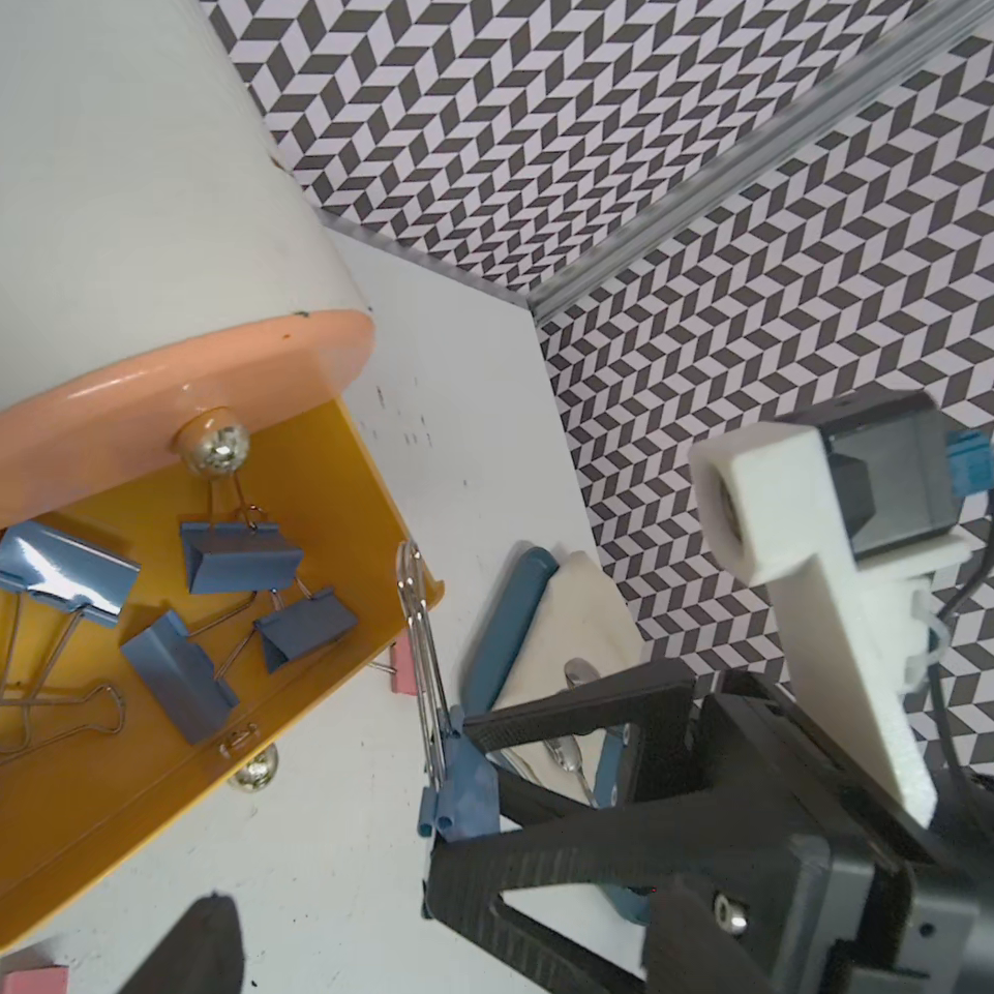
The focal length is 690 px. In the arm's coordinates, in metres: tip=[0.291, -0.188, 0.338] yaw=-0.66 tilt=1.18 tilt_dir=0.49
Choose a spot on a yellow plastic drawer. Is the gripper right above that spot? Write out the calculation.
Yellow plastic drawer: at (86, 796)
Spot straight below the gripper: (4, 934)
Offset right in the image ≈ 0.033 m
Offset up in the image ≈ 0.045 m
Image right, in the arm's axes = (cos(yaw), sin(yaw)) = (cos(-0.66), sin(-0.66)) = (0.790, -0.613)
Image up, in the arm's axes = (-sin(yaw), cos(yaw)) = (0.613, 0.790)
Move = offset right × image right + offset up × image up = 0.033 × (0.790, -0.613) + 0.045 × (0.613, 0.790) = (0.054, 0.015) m
New position = tip + move = (0.291, -0.188) + (0.054, 0.015) = (0.345, -0.173) m
Length of the move = √(0.054² + 0.015²) = 0.056 m
Lined up (within 0.02 m)? 0.056 ≥ 0.02, so no
